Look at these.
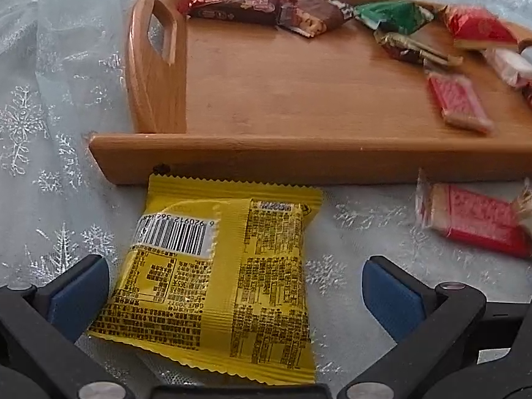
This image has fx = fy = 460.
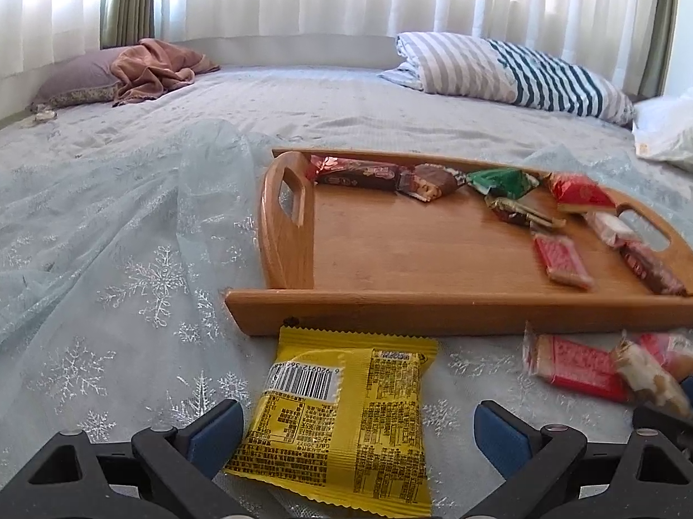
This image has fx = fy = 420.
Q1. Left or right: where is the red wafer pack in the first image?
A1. right

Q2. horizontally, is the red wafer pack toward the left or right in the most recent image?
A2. right

